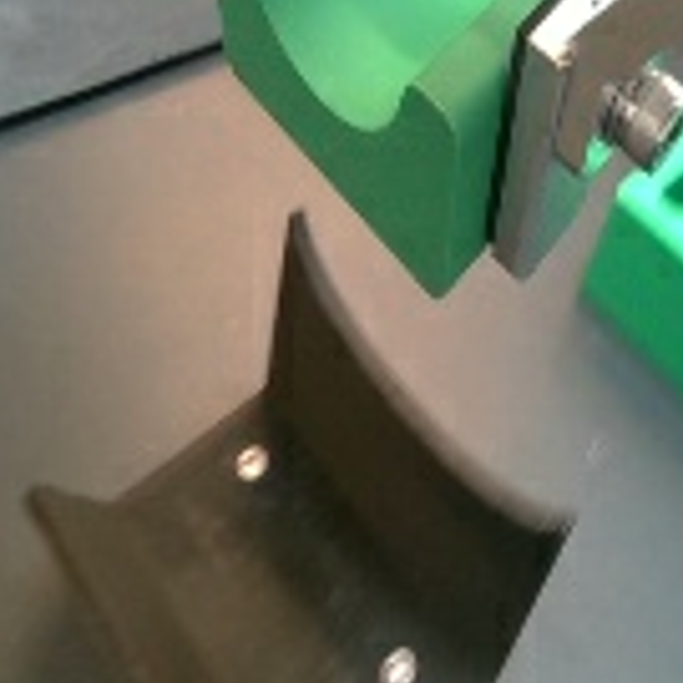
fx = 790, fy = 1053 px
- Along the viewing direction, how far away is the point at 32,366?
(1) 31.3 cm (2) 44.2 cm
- 1
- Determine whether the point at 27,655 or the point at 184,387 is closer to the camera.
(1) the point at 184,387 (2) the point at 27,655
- 2
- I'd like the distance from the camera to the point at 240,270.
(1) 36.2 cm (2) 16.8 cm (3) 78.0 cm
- 1
